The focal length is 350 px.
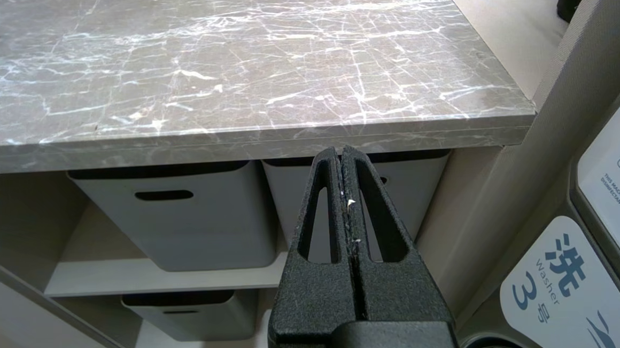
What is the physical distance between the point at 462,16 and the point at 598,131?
0.834ft

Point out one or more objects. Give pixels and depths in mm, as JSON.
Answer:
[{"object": "grey baskets", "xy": [181, 215], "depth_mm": 507}]

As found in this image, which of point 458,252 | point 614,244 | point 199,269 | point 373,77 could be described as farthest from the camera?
point 199,269

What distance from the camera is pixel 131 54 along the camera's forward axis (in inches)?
15.68

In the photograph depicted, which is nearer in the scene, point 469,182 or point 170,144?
point 170,144

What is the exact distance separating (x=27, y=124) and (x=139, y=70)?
116mm

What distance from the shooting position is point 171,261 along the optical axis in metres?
0.633

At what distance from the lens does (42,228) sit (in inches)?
25.57

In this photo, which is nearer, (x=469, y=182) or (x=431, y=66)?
(x=431, y=66)

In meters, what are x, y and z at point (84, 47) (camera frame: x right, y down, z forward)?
(-0.278, -0.156, 0.417)

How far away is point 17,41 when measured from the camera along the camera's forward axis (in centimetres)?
43.5

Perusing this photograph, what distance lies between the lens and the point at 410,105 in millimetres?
305

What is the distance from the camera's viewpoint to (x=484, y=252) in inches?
18.40

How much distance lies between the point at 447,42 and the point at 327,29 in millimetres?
139

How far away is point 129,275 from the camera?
0.665 meters

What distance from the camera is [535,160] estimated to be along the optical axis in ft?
1.104

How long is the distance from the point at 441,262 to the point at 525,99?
0.990ft

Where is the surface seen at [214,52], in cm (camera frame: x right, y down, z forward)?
(-10.9, -13.9, 38.9)
